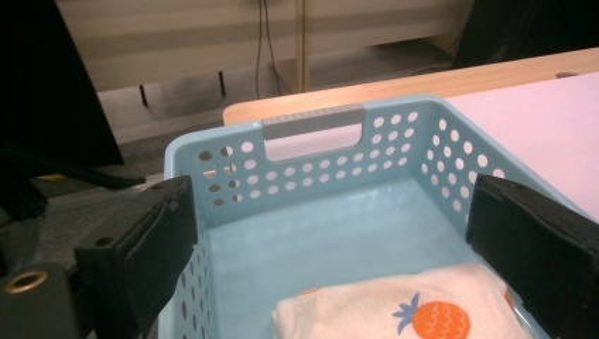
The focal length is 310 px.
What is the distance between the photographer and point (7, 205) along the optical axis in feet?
3.23

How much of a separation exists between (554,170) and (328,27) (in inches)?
51.74

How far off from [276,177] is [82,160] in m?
1.09

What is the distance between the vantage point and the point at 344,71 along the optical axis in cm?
183.5

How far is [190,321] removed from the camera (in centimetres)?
13.7

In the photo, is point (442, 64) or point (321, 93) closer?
point (321, 93)

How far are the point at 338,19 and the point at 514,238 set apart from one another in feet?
5.03

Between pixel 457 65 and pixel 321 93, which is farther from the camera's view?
pixel 457 65

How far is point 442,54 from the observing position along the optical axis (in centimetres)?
202.4

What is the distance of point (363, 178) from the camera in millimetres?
277

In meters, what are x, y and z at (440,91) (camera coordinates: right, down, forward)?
(0.210, -0.118, 0.457)

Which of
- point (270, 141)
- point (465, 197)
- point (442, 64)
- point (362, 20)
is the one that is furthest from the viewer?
point (442, 64)

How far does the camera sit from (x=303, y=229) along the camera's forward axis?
25.0 centimetres

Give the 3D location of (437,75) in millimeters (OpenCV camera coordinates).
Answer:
(222, -152, 494)

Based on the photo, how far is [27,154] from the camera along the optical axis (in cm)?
94.8

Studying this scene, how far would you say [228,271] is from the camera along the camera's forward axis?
0.22m

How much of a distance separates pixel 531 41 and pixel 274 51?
1.09m
